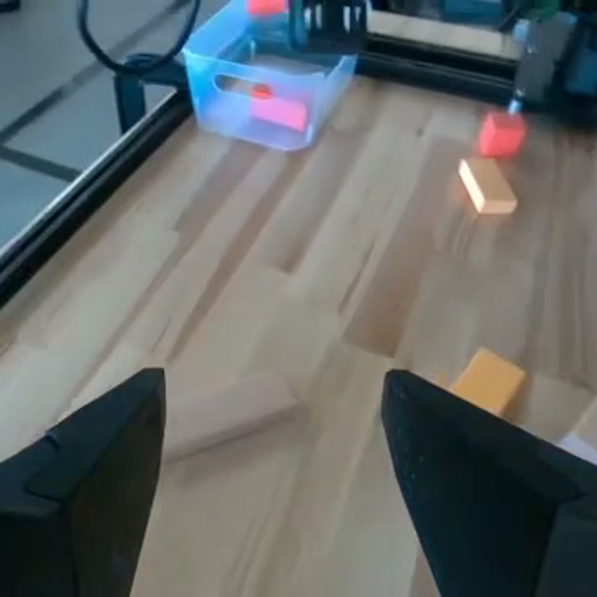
Prompt: the move, not forward, that aims the claw at the plain wood plank @ (228, 412), in inches? A rough figure will do. Count right and up as positive.
Response: [-1, -5]

Prompt: What's the remaining forward stroke to the plain wood plank @ (228, 412), in inches? A rough figure will do.
Response: 7

Prompt: For alignment with the orange block @ (488, 380), is a left correction of the hand required? Return a boolean.
Response: false

Prompt: Please estimate how far the orange block @ (488, 380) lies ahead of the gripper tips along its pointing axis. Give it in inches. A rough figure will do.
Response: 8

